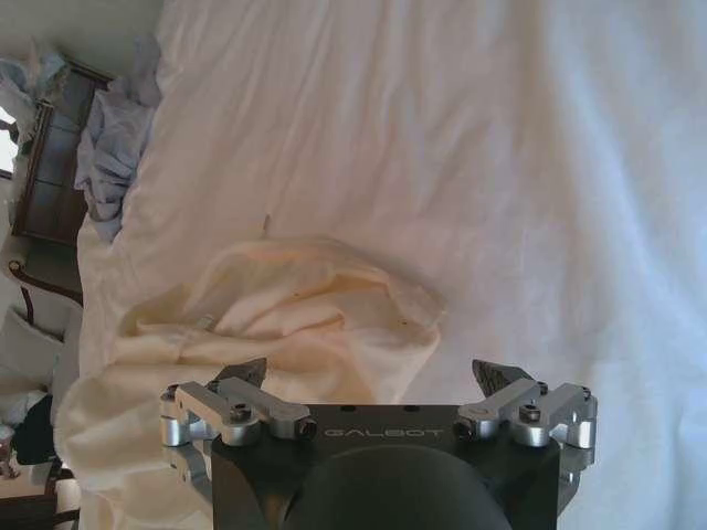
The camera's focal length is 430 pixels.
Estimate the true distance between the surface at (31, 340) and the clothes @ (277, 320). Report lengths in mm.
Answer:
3870 mm
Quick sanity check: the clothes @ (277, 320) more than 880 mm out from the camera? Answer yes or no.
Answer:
no
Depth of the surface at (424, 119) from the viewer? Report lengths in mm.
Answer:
295 mm
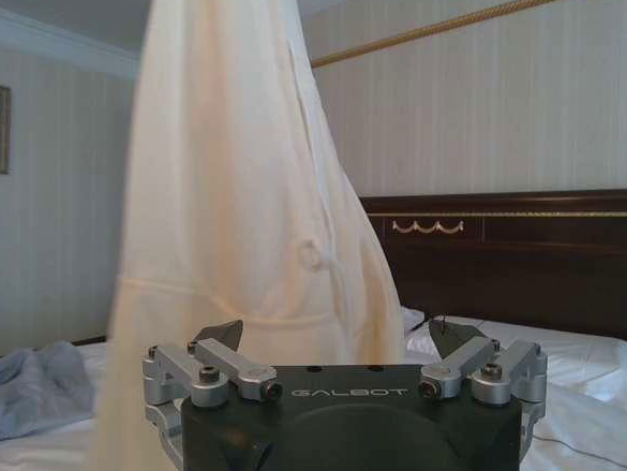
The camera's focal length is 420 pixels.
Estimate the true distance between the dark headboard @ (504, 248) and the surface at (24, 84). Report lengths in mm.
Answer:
3342 mm
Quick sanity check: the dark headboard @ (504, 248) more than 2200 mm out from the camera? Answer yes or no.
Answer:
no
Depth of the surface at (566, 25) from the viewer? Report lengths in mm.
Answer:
1625 mm
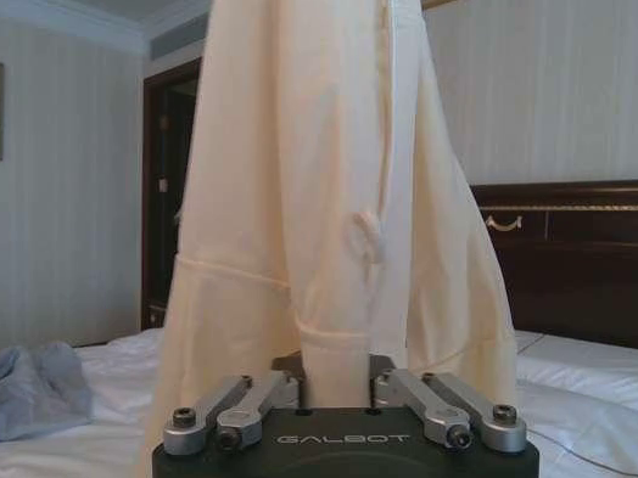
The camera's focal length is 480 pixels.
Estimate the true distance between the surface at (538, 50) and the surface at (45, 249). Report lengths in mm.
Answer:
3108 mm
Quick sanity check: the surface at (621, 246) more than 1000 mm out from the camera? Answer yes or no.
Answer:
yes
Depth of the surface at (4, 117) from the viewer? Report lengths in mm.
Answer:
2991 mm
